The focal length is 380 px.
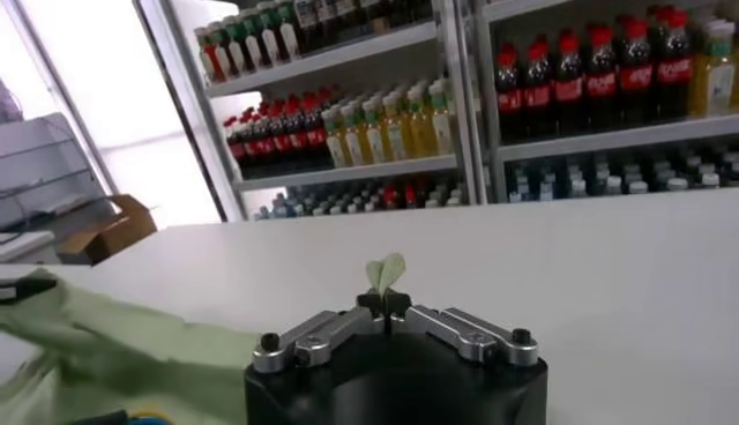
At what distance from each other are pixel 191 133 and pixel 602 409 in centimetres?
141.3

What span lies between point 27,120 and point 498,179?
320.4 cm

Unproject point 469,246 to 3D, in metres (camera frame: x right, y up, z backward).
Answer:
(0.123, -0.042, -0.485)

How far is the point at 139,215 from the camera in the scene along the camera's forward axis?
2.58 metres

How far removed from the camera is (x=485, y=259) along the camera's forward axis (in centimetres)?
45.2

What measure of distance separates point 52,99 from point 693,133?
348.4cm

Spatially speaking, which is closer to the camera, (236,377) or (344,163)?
(236,377)

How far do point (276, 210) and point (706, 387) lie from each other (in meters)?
1.36

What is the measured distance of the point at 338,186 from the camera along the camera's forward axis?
1.55 meters

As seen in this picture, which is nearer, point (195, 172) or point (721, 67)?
point (721, 67)

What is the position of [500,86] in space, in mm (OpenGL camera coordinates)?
(333, 335, -986)

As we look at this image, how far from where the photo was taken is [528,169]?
1207 millimetres

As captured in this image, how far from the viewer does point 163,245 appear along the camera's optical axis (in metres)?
0.79

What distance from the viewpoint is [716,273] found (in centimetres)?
33.9

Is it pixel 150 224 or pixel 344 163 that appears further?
pixel 150 224

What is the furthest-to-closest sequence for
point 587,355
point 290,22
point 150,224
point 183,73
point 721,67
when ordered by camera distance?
point 150,224
point 183,73
point 290,22
point 721,67
point 587,355

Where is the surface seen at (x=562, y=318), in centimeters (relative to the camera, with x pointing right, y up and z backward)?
(17.0, -9.3, -33.8)

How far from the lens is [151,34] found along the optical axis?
123.5 cm

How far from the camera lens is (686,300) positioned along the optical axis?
319 millimetres

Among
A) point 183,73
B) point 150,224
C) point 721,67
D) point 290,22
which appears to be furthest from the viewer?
point 150,224

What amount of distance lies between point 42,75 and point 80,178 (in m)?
0.72

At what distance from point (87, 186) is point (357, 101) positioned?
2.67 m

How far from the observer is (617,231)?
431mm
